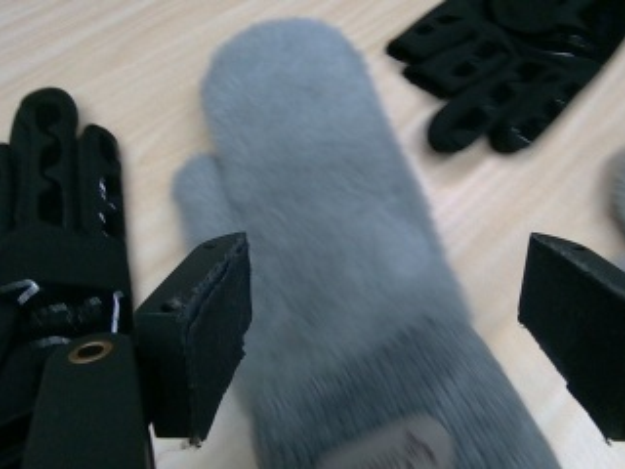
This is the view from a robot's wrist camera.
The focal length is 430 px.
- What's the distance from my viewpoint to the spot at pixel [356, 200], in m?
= 0.178
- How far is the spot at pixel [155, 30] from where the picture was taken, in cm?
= 24.2
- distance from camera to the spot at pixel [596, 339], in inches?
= 2.8
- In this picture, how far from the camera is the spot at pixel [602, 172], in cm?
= 19.2
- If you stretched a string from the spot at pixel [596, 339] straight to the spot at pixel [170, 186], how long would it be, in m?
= 0.173
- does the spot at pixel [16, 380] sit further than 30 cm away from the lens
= Nope
